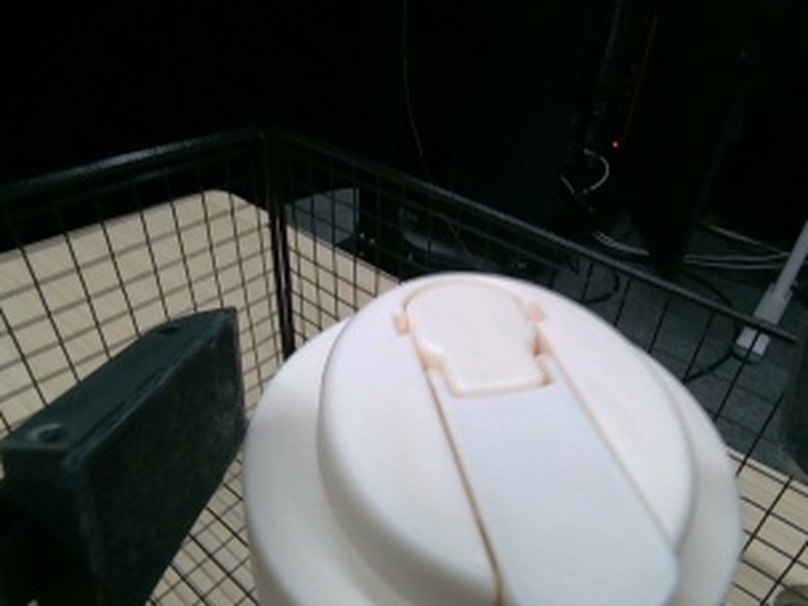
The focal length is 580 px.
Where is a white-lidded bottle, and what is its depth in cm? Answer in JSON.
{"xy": [495, 453], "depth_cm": 8.6}
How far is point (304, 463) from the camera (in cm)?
9.0
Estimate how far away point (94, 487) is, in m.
0.057
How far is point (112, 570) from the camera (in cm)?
6.0
